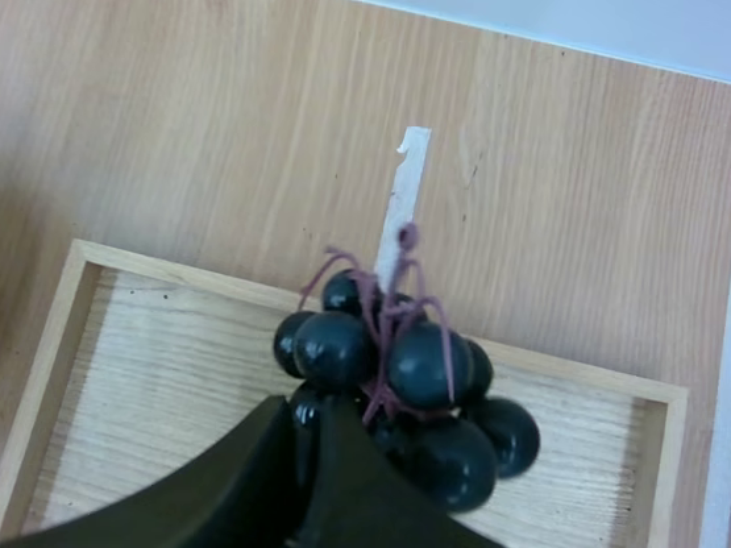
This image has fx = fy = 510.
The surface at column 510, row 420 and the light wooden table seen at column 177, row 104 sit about 20.7 centimetres from each other.
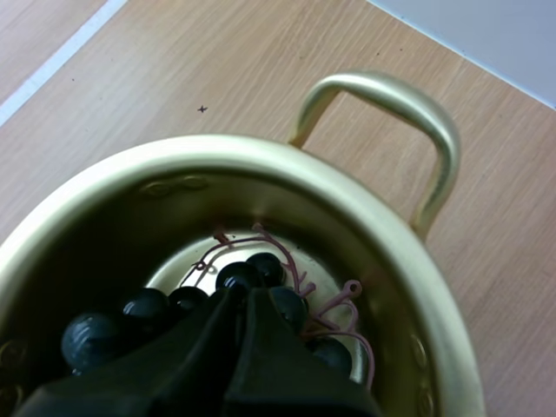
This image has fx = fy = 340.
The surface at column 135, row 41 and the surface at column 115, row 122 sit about 5.8 centimetres from each other.
